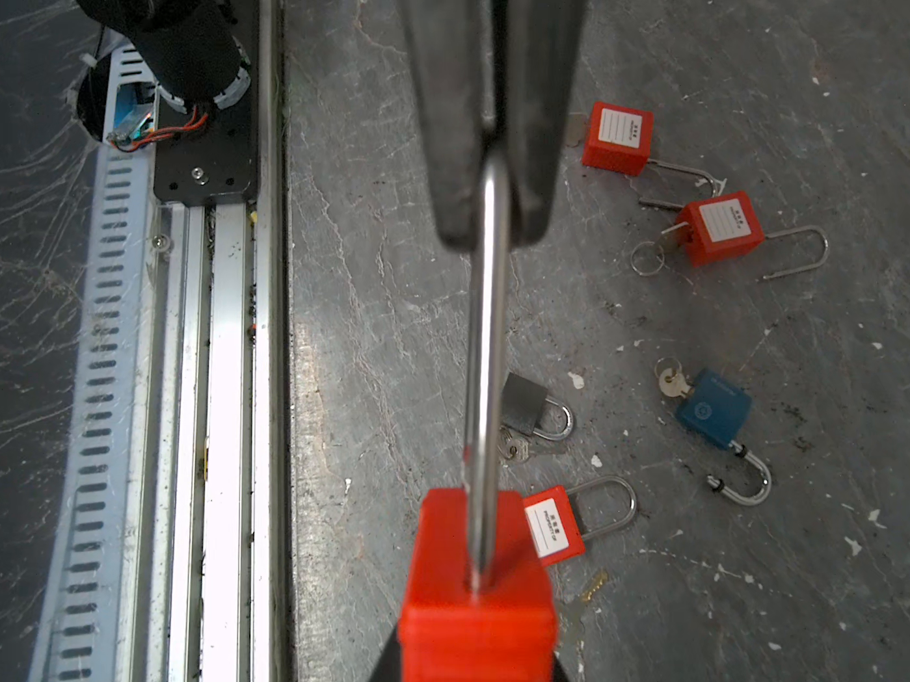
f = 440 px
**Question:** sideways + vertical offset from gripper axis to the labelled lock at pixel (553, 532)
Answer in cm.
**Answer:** Go 5.2 cm to the right and 9.8 cm down.

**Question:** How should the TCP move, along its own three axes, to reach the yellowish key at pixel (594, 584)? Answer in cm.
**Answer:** In the end effector's own frame, reaching the yellowish key at pixel (594, 584) takes a move of 7.9 cm to the right, 13.3 cm down and 12.6 cm forward.

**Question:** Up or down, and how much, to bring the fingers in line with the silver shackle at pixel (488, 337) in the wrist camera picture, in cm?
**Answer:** Shift 6.8 cm up to line up.

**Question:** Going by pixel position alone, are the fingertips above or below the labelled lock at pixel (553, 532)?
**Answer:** The fingertips appear below the labelled lock at pixel (553, 532) in the image.

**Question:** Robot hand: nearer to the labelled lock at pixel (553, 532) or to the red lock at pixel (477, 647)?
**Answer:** Go with the red lock.

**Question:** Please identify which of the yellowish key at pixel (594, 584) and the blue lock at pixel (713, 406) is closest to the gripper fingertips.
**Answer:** The yellowish key is nearer.

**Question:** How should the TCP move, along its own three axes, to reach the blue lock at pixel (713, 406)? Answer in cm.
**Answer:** The TCP reaches the blue lock at pixel (713, 406) after a tool-frame translation of 16.0 cm to the right, 5.0 cm down and 18.4 cm forward.

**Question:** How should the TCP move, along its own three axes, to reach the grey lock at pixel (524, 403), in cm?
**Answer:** Measured from the fingertips in the gripper frame, the grey lock at pixel (524, 403) lies 3.8 cm to the right, 4.8 cm down and 18.6 cm forward.

